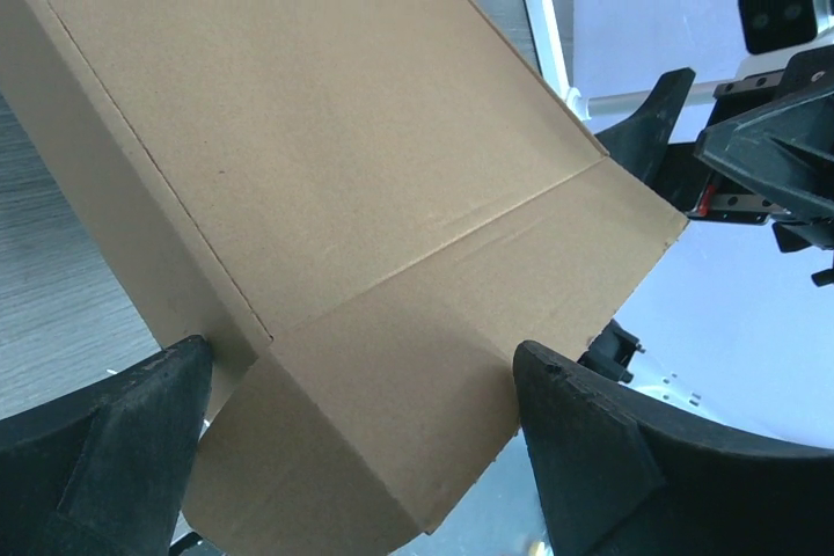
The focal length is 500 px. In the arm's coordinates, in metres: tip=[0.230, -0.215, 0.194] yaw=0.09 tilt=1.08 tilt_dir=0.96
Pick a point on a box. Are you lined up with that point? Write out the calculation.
Box: at (357, 209)
Where the gripper would land if lowered vertically: (360, 341)
Gap right in the picture: about 0.011 m
Gap up in the picture: about 0.039 m
Picture right, in the arm's axes = (cos(yaw), sin(yaw)) = (cos(0.09), sin(0.09)) = (0.996, 0.090)
Picture up, in the arm's axes = (-sin(yaw), cos(yaw)) = (-0.090, 0.996)
Move = gap right * picture right + gap up * picture up = 0.011 * (0.996, 0.090) + 0.039 * (-0.090, 0.996) = (0.007, 0.040) m
New position = tip + move = (0.230, -0.215) + (0.007, 0.040) = (0.237, -0.175) m
Distance to move = sqrt(0.007^2 + 0.040^2) = 0.041 m
Lined up (within 0.02 m)? 0.041 >= 0.02, so no
